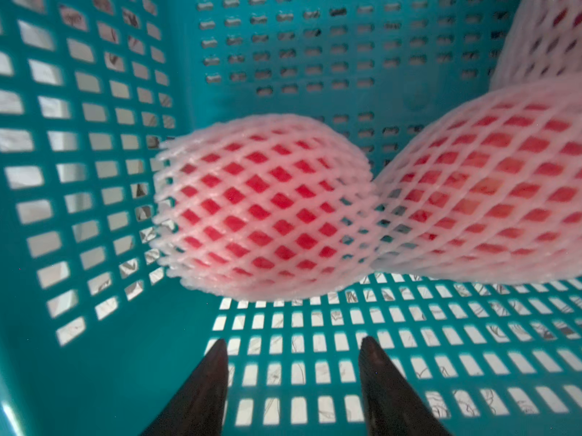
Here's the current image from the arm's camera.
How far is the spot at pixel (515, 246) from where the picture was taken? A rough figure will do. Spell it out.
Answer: Ten centimetres
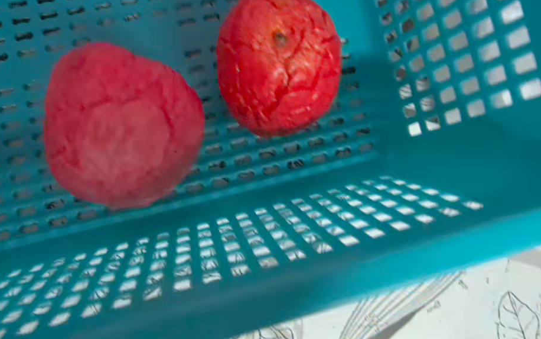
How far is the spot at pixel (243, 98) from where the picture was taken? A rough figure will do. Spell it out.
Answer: Eighteen centimetres
